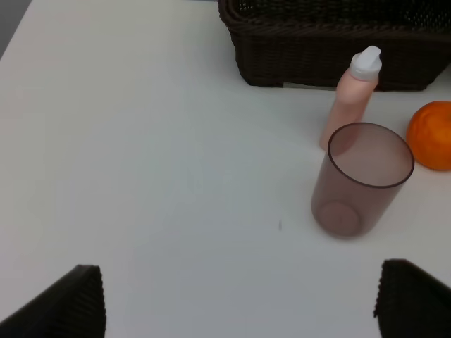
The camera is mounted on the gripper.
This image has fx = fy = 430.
If you extend the line from the orange located at (431, 134) through the pink bottle located at (351, 98) beyond the pink bottle located at (351, 98), does it keep heading right or left horizontally? Answer in JSON. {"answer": "left"}
For an observer opposite the camera and looking at it, does the pink bottle located at (351, 98) appear to the right of the orange located at (431, 134)? Answer in JSON. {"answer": "yes"}
